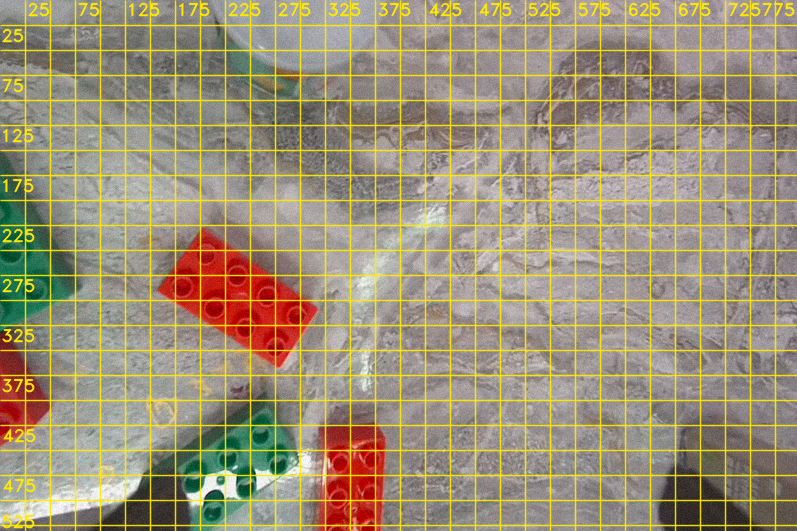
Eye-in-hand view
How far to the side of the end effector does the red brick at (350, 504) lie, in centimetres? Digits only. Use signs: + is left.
3.6
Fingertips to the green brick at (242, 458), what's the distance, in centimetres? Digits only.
16.5
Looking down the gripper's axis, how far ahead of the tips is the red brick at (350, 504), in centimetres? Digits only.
9.7
